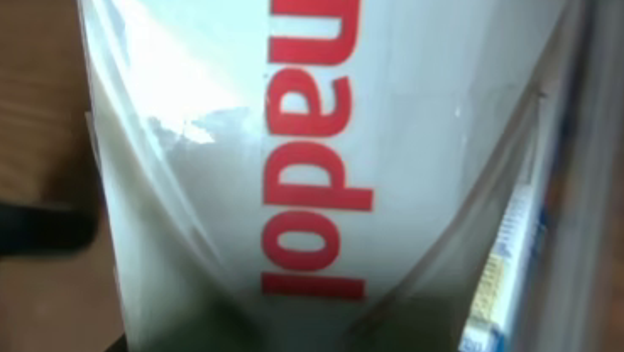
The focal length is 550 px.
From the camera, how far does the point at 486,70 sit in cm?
6.0

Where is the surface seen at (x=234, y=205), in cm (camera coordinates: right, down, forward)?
(-0.9, 0.3, 6.2)

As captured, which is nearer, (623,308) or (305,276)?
(305,276)

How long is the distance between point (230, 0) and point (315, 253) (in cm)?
2.9

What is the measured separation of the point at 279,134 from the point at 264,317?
22 mm

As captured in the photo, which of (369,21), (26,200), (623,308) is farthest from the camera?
(26,200)

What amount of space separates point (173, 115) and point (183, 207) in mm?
10

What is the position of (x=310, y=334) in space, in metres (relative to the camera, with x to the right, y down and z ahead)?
(0.000, 0.019, 0.066)

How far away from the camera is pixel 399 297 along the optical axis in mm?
64

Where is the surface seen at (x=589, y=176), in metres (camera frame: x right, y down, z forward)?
(0.121, 0.000, 0.246)

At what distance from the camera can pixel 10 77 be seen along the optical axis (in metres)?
0.364

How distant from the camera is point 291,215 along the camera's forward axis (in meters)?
0.062

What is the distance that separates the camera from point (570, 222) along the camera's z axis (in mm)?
246

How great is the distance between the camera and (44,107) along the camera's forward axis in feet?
1.151

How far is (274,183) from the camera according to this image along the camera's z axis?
0.061 m

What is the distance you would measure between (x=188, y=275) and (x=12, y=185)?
339 millimetres

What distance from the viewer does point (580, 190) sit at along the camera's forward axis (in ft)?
0.810

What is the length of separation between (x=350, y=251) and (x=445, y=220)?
1.1cm

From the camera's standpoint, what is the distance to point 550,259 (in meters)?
0.246

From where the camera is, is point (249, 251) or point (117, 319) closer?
point (249, 251)

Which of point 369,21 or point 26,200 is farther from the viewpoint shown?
point 26,200

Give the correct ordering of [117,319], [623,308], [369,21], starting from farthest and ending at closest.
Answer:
[117,319] > [623,308] > [369,21]

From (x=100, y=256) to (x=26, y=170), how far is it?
3.33 inches
